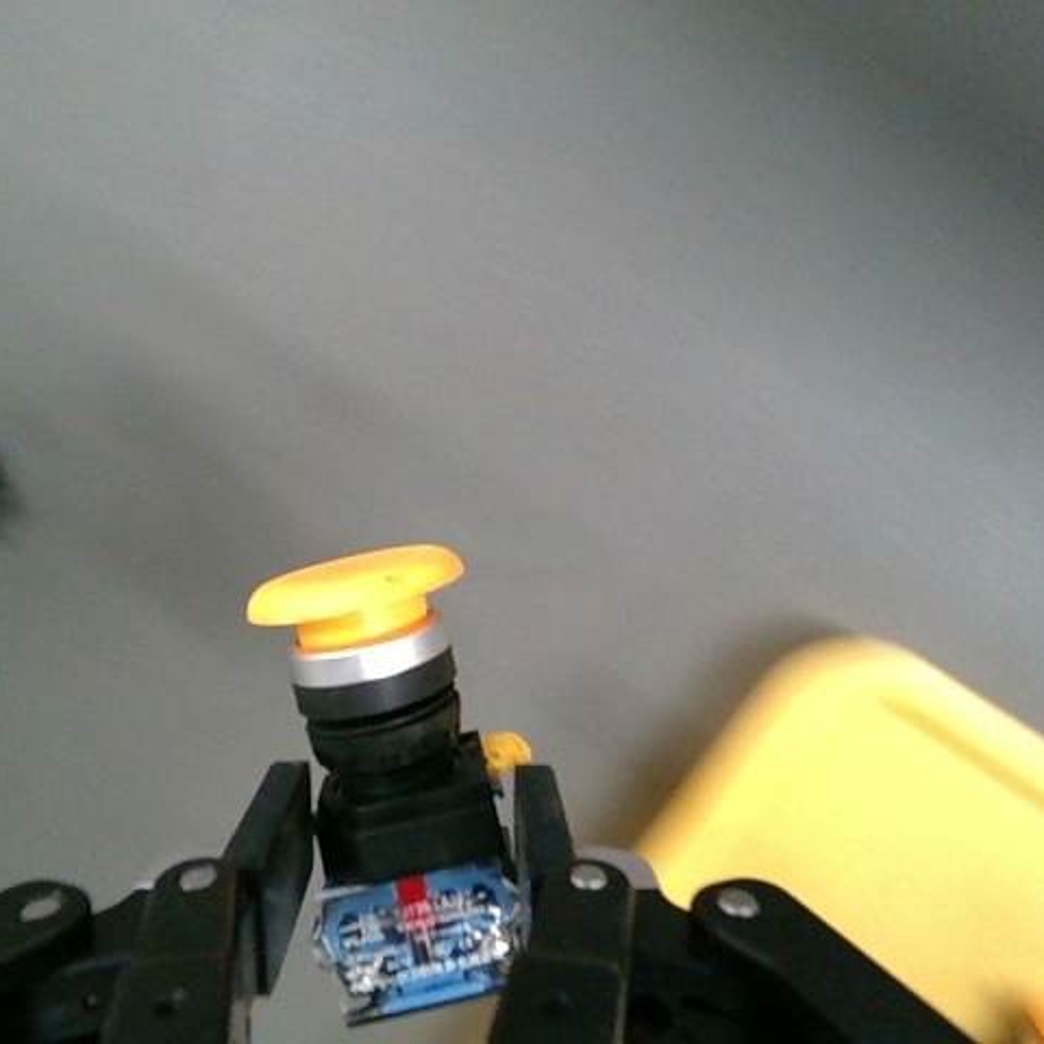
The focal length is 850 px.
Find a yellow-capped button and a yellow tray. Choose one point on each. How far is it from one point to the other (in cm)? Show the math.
Yellow-capped button: at (359, 599), depth ~ 14.4 cm
Yellow tray: at (958, 847), depth ~ 32.4 cm
Gap in the image plane ~ 24.1 cm
Depth gap = 32.4 - 14.4 = 18.0 cm
Total distance = sqrt(gap in the image plane**2 + depth gap**2) = sqrt(24.1**2 + 18.0**2) = 30.1 cm
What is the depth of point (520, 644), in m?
0.331
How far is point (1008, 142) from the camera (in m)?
0.285
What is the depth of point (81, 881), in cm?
36.9
